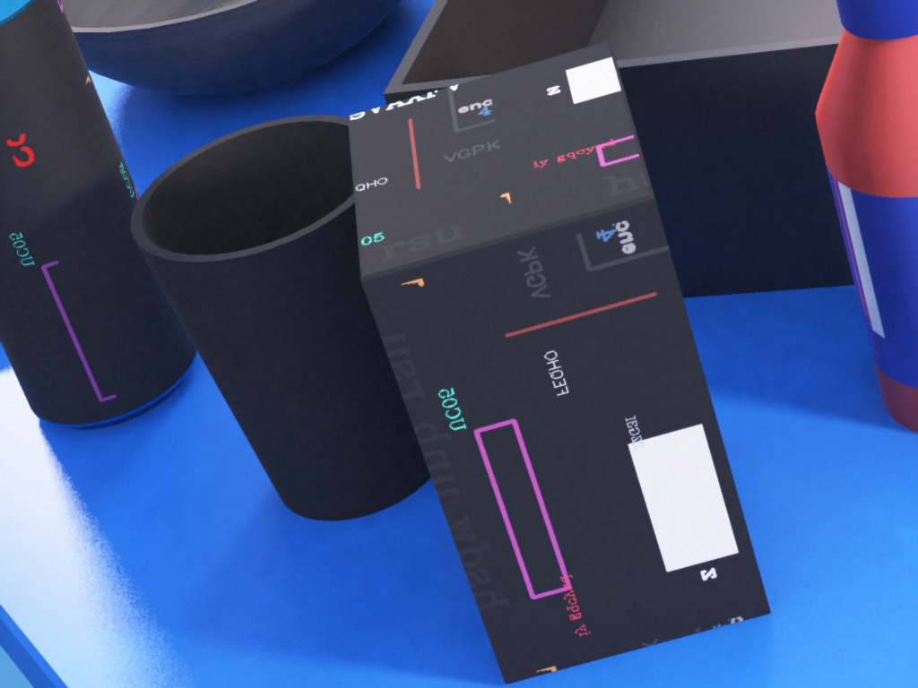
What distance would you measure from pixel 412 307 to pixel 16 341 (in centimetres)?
22.1

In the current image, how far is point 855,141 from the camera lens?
612mm

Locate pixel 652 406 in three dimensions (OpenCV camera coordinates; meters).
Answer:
(0.043, 0.014, 0.582)

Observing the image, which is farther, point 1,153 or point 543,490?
point 1,153

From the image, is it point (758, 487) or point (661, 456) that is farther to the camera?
point (758, 487)

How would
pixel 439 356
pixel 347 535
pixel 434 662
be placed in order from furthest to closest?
1. pixel 347 535
2. pixel 434 662
3. pixel 439 356

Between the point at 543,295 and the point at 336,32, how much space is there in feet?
1.119

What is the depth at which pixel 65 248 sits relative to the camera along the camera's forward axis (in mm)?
730

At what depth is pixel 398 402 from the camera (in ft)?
2.231

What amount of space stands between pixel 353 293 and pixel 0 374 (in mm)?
193

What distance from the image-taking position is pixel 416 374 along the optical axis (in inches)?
22.55

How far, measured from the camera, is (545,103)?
1.971 feet

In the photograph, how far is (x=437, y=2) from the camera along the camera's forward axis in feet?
2.500

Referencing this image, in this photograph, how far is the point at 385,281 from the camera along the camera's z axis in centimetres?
56.0

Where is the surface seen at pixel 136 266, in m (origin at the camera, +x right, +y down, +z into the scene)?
(-0.091, -0.022, 0.747)

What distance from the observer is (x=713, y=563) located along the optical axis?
0.606 metres

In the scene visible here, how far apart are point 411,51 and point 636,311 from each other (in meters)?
0.195

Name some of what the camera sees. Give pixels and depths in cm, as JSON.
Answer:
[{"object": "cup", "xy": [285, 311], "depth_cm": 64.9}]
